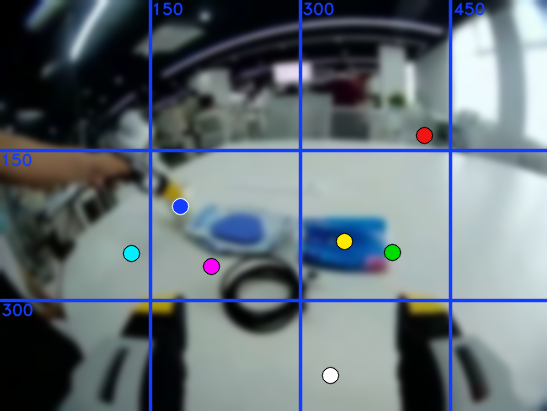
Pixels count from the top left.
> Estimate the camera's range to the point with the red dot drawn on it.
around 1820 mm
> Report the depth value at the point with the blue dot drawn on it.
around 435 mm
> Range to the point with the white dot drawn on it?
around 152 mm
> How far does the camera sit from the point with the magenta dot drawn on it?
around 324 mm
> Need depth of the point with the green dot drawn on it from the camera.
around 290 mm
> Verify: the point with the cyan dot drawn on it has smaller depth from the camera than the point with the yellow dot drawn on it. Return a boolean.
false
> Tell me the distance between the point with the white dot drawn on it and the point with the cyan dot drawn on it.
around 450 mm
